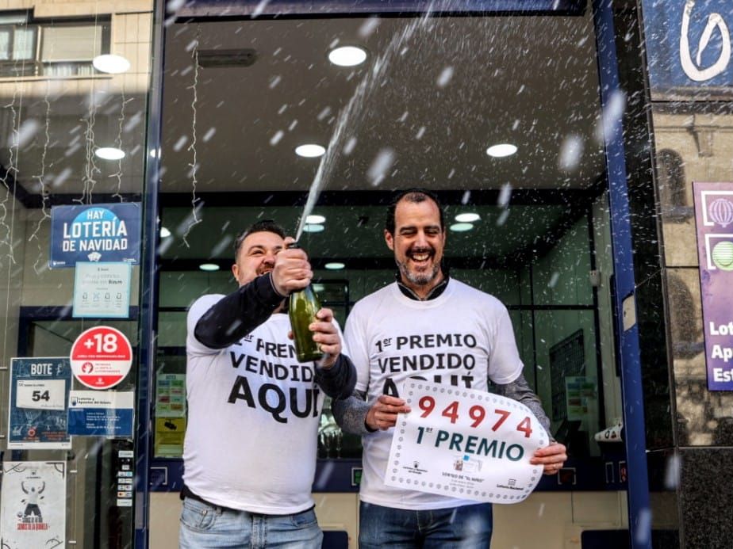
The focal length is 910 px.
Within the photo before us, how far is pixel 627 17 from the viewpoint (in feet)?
14.0

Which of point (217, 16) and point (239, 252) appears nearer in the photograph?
point (239, 252)

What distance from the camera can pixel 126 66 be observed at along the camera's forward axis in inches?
181

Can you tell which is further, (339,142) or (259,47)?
(339,142)

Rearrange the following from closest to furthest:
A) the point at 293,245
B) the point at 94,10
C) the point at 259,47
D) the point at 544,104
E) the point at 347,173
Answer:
the point at 293,245 → the point at 94,10 → the point at 259,47 → the point at 544,104 → the point at 347,173

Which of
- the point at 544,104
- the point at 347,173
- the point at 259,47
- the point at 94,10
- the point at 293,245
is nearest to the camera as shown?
the point at 293,245

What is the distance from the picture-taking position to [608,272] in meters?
8.92

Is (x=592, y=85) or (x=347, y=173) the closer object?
(x=592, y=85)

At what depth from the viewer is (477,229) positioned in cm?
1002

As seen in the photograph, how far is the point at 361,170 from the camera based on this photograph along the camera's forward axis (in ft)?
29.7

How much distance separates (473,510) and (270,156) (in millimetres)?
5895

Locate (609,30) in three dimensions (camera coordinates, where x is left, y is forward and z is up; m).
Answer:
(-1.20, 4.46, 1.21)

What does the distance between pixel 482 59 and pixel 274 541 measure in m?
4.34

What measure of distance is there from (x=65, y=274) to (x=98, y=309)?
0.24 metres

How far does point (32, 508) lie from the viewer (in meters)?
4.09

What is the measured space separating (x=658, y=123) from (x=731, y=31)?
1.85 feet

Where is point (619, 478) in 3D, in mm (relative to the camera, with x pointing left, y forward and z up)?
(-1869, 6653, -1509)

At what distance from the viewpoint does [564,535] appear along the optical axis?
21.2ft

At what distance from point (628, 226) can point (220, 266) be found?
6.45m

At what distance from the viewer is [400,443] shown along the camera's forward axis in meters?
3.08

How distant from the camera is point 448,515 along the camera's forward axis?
3.11 m

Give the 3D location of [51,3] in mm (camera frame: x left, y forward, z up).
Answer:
(1616, 4673, 1394)

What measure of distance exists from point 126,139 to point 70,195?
1.28ft
